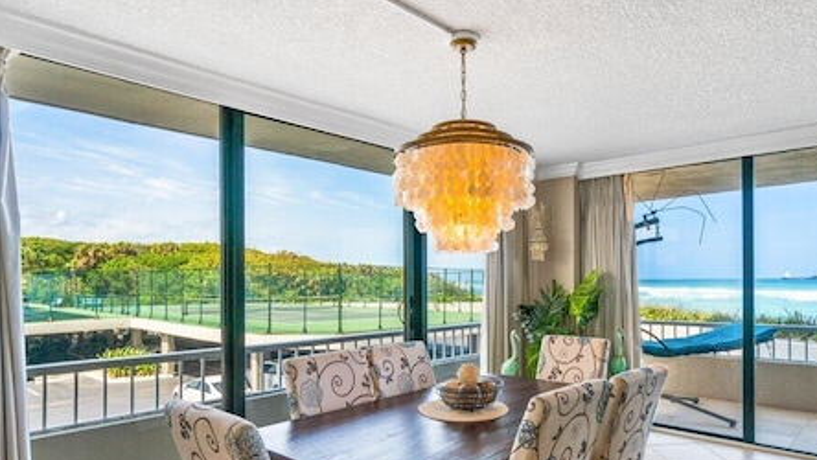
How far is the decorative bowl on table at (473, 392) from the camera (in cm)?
220.3
